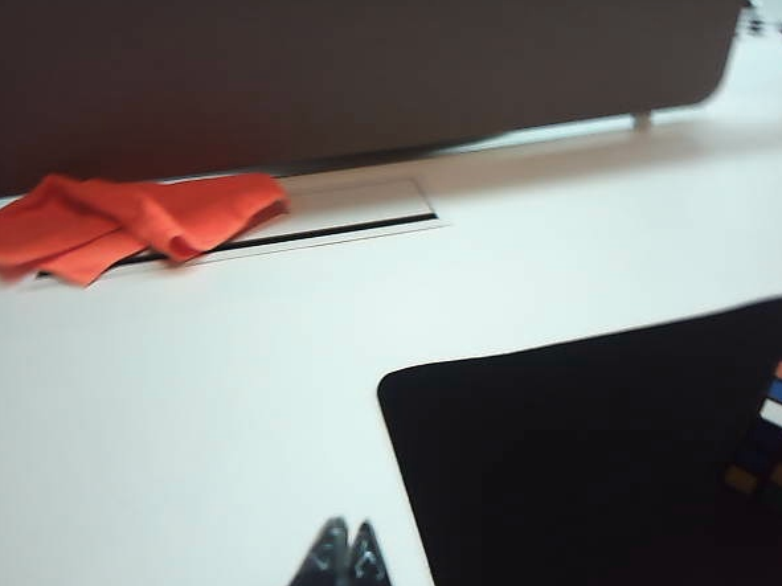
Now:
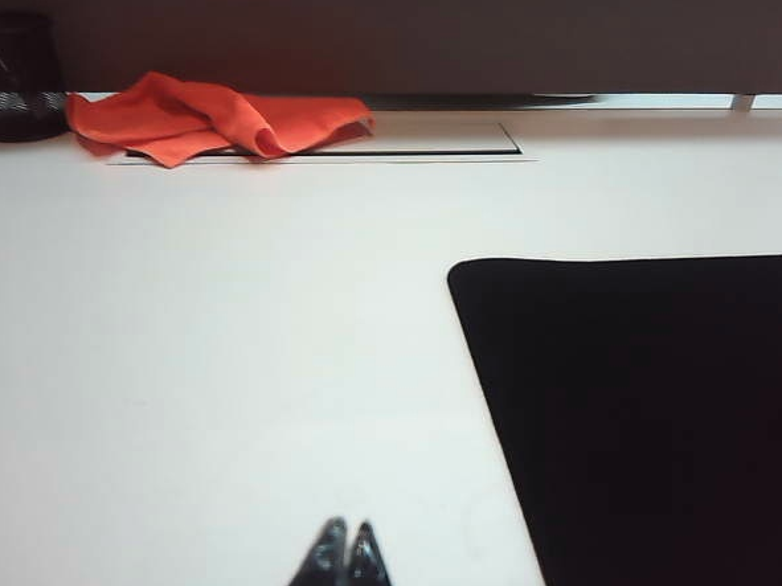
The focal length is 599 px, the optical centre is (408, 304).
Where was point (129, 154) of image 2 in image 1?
[40, 274]
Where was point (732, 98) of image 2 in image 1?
[631, 118]
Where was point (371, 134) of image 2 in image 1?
[287, 211]
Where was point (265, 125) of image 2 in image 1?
[177, 230]
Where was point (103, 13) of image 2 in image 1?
out of view
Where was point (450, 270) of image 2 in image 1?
[379, 384]
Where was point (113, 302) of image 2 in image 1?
[46, 476]
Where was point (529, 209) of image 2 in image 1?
[449, 289]
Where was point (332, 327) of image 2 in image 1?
[269, 472]
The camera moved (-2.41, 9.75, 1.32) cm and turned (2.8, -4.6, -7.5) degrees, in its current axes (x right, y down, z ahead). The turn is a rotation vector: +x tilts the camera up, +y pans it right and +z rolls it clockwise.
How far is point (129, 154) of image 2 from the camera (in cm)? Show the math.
Same point in image 1: (40, 274)
Lens distortion: small
Without the rotation = (40, 274) rotated by (-2.8, 4.6, 7.5) degrees = (109, 261)
Disparity in y = 261 - 154 = 107 px
Pixels from centre = 261 - 304 = -43 px
Depth = (focal length * move down - pixels from centre * move ahead) / disparity = (599 * 9.75 - (-43) * 1.32) / 107 = (5840.25 - (-56.76)) / 107 = 5897.01 / 107 = 55.1 cm
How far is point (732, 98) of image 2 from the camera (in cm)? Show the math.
Same point in image 1: (631, 118)
Lens distortion: small
Without the rotation = (631, 118) rotated by (-2.8, 4.6, 7.5) degrees = (705, 178)
Disparity in y = 178 - 98 = 80 px
Pixels from centre = 178 - 304 = -126 px
Depth = (focal length * move down - pixels from centre * move ahead) / disparity = (599 * 9.75 - (-126) * 1.32) / 80 = (5840.25 - (-166.32)) / 80 = 6006.57 / 80 = 75.1 cm
